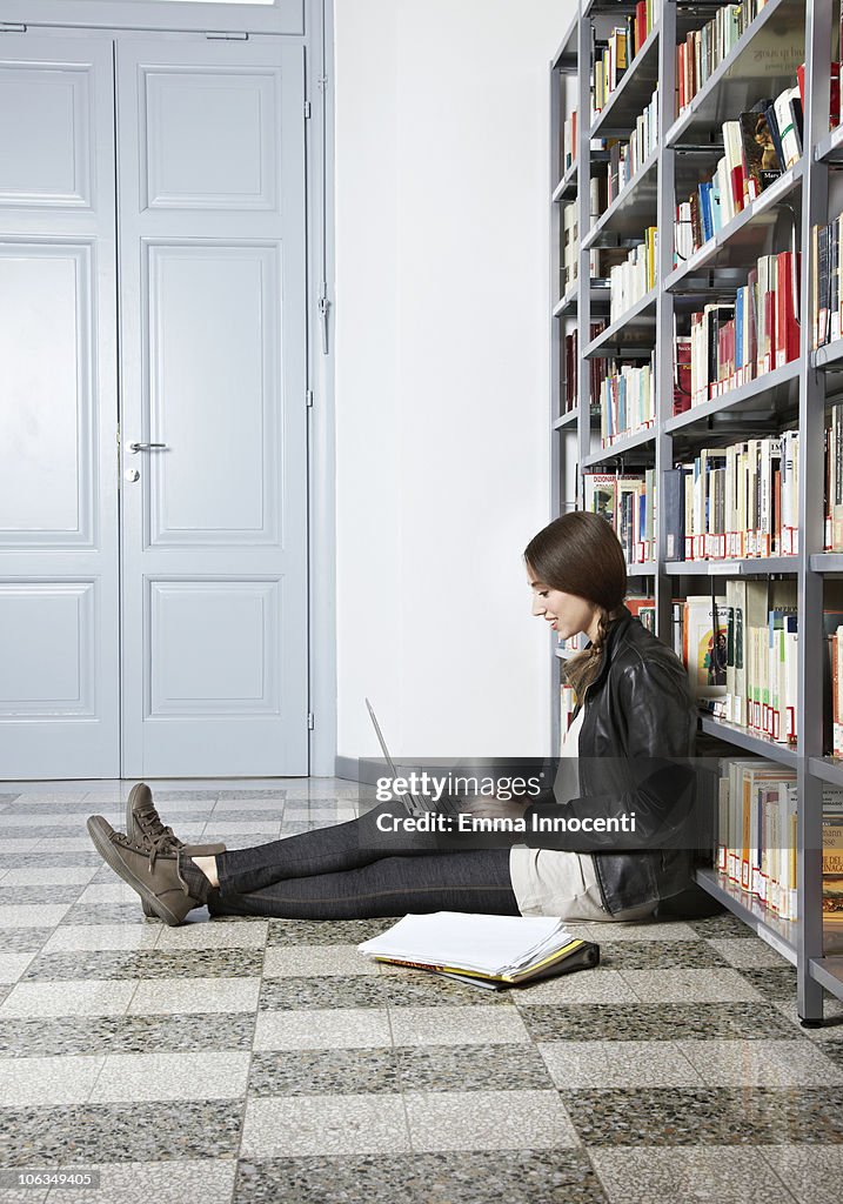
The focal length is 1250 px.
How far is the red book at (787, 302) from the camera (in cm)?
233.8
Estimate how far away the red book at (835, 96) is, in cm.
209.6
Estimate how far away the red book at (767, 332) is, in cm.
241.8
